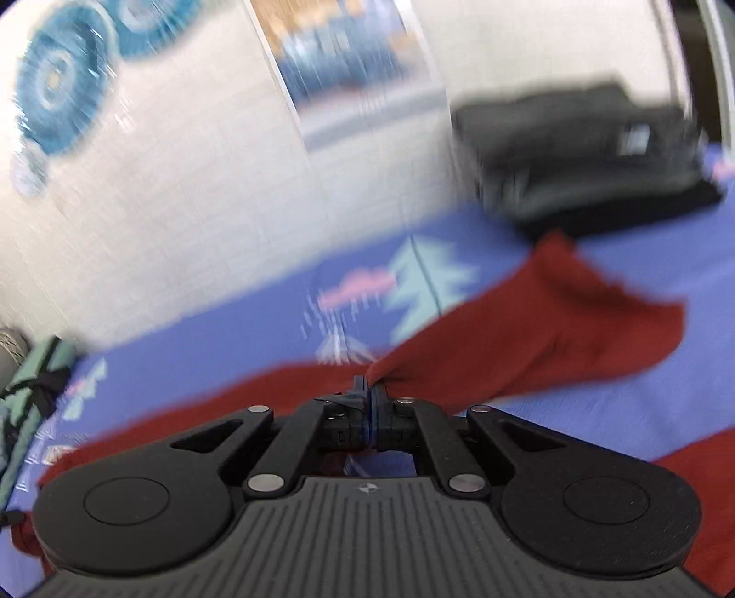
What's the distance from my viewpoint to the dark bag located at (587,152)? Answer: Around 23.5 cm.
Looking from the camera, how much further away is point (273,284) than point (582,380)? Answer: Around 29.0 cm.
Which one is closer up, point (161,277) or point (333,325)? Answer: Point (333,325).
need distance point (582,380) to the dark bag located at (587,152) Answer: Around 19.5 cm.
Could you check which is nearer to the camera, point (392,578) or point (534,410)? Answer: Point (392,578).
